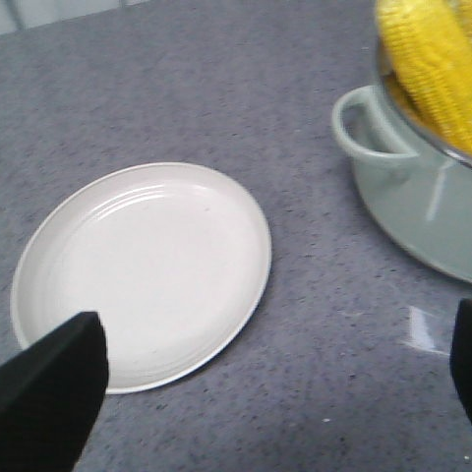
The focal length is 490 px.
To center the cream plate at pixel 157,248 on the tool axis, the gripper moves 9.7cm to the left and 10.6cm down.
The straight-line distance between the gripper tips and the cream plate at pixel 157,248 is 31.0cm.
